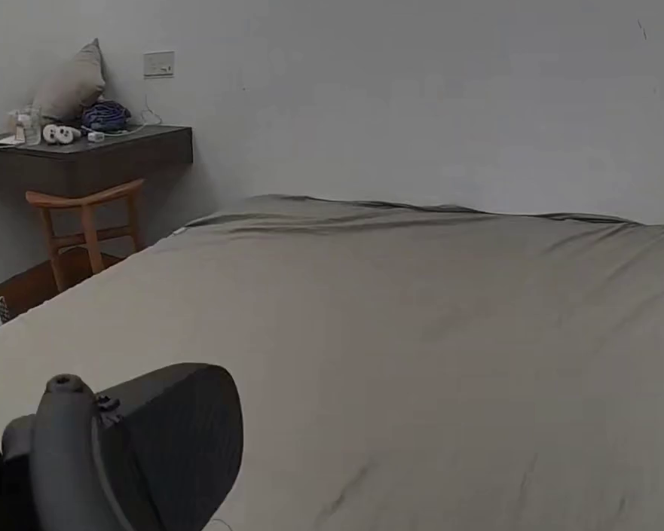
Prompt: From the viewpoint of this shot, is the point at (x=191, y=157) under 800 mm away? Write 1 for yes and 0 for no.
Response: 0

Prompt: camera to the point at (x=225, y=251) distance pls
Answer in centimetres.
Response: 111.9 cm

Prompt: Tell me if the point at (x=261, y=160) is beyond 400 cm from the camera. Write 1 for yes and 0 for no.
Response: 0

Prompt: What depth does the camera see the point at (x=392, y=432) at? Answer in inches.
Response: 21.2 in

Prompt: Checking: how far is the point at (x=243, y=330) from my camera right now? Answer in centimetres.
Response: 78.3 cm

